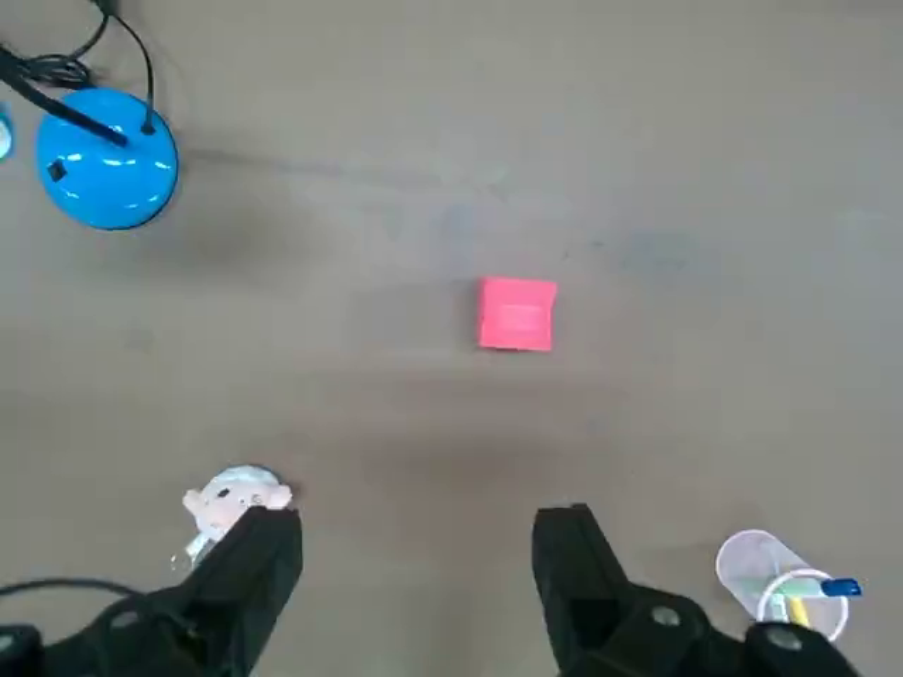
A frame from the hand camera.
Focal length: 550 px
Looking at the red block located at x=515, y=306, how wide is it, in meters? about 0.061 m
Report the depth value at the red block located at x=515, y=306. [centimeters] about 46.9 cm
